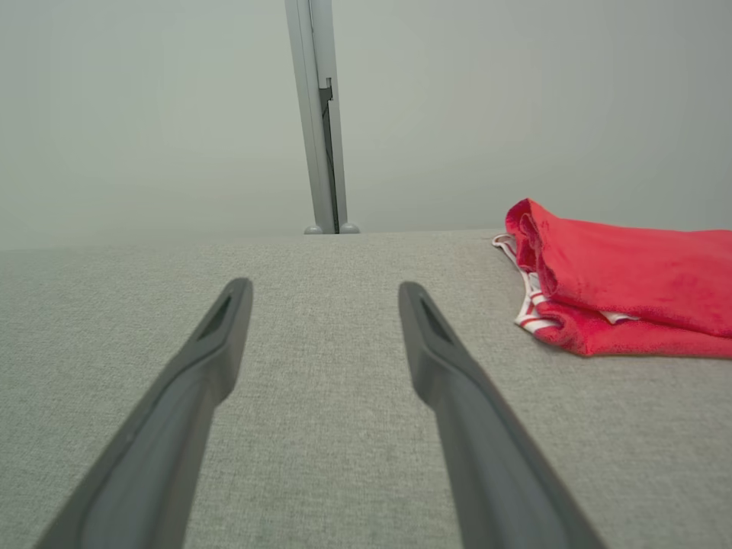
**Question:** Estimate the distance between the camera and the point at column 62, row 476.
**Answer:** It's roughly 180 millimeters from the lens.

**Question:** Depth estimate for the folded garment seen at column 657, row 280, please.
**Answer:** Estimated at 271 millimeters.

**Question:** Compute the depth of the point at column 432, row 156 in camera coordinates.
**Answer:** Close to 656 millimeters.

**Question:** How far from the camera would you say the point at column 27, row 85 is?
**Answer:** Somewhere near 609 millimeters.

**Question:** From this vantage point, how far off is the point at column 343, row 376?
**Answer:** Maybe 233 millimeters.

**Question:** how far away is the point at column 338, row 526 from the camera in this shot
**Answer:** About 164 millimeters.

